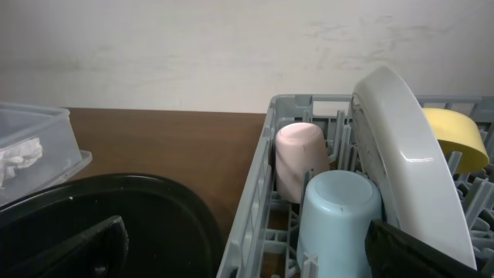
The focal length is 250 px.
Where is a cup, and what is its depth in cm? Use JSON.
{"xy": [301, 145], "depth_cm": 29.0}
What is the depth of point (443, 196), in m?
0.117
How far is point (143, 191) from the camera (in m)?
0.386
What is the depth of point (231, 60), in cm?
59.6
